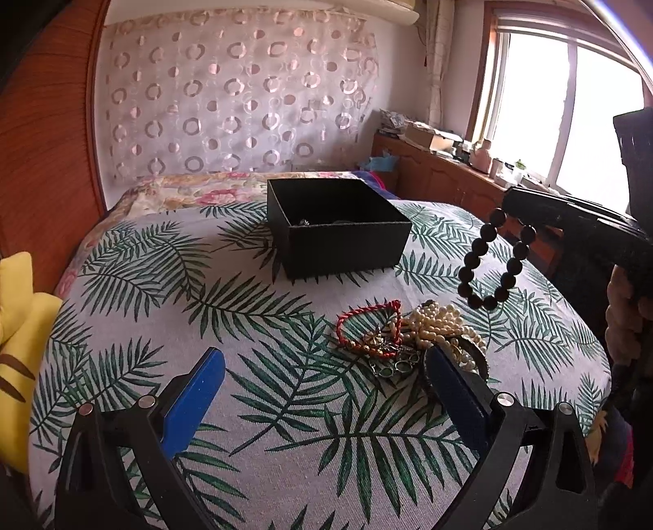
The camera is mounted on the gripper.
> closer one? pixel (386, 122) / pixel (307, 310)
Pixel (386, 122) and pixel (307, 310) differ in depth, and the closer of them is pixel (307, 310).
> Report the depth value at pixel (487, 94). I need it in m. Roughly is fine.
Pixel (487, 94) sits 1.3 m from the camera.
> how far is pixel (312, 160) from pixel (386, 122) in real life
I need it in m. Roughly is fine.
The vector from pixel (386, 122) to pixel (312, 160) has a length of 0.8 m.
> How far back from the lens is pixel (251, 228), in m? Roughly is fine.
Measured from the camera, pixel (251, 228) is 0.3 m away.
